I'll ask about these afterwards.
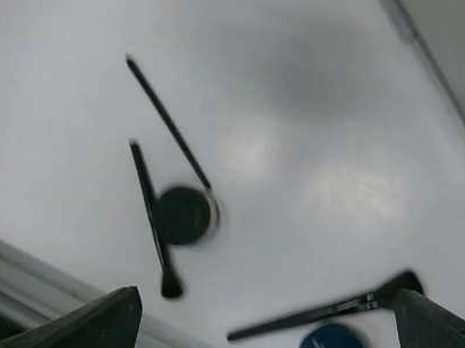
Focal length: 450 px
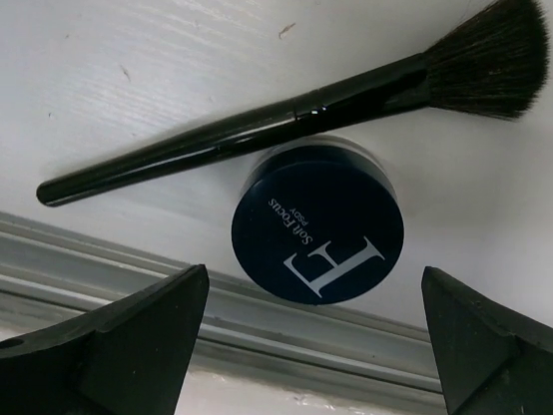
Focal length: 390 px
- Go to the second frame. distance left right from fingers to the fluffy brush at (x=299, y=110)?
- left by 4 mm
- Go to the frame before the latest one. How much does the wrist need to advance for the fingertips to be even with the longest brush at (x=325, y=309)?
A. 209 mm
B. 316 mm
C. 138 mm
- C
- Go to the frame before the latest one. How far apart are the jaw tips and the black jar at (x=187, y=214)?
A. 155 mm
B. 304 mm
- B
